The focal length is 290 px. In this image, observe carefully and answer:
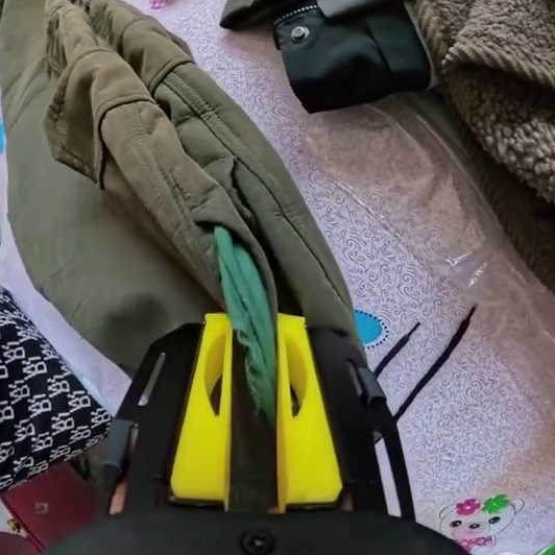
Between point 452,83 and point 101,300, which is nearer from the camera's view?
point 452,83

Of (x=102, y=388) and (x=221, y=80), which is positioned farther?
(x=102, y=388)

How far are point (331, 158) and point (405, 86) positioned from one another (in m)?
0.098

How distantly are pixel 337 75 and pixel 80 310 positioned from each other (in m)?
0.358

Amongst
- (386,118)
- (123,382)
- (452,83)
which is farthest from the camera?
(123,382)

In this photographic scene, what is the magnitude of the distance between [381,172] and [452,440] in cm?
29.7

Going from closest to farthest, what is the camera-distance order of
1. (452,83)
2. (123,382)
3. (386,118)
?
(452,83), (386,118), (123,382)

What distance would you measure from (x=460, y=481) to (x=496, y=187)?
1.110 ft

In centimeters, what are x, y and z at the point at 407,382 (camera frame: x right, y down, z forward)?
(13.8, 10.5, 27.7)

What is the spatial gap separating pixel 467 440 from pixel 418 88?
13.84 inches

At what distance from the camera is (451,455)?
0.272 meters

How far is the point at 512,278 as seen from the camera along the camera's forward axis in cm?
22.4

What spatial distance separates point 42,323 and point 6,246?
0.238 meters

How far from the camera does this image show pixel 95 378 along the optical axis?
0.451 metres

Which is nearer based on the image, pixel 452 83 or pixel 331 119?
pixel 452 83

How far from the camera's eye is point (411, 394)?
0.911ft

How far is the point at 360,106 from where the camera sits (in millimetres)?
242

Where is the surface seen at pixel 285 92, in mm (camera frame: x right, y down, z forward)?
(11, -185, 265)

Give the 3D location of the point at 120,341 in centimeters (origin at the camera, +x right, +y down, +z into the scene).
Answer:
(-18.0, 7.1, 29.9)

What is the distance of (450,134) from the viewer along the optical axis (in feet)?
0.661

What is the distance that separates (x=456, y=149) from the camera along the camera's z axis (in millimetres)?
205

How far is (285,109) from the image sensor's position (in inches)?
10.59

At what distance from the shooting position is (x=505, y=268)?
0.739 feet
